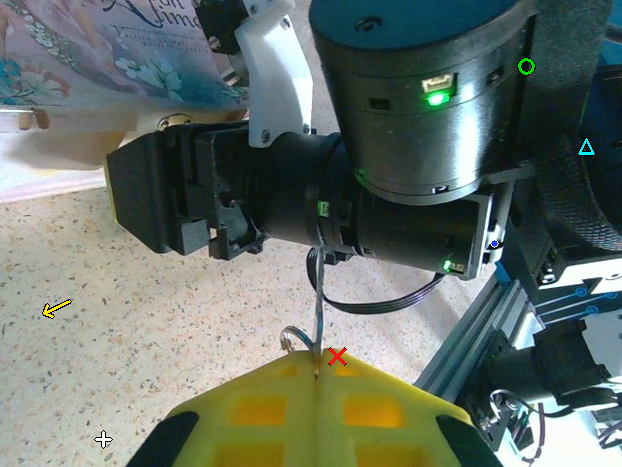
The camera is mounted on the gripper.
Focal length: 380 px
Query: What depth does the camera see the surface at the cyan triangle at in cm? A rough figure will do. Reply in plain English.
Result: Somewhere near 12 cm.
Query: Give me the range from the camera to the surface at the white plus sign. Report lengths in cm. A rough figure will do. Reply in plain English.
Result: Roughly 19 cm from the viewpoint.
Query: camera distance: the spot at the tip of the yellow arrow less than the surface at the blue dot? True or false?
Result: false
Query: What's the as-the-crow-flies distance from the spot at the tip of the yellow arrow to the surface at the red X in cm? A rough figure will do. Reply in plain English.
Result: About 19 cm.
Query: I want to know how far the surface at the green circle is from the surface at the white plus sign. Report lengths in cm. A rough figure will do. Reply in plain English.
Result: I get 24 cm.
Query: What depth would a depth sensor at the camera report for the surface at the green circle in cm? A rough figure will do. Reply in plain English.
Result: About 9 cm from the camera.
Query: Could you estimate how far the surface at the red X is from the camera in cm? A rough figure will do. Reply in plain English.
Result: It's roughly 9 cm from the lens.
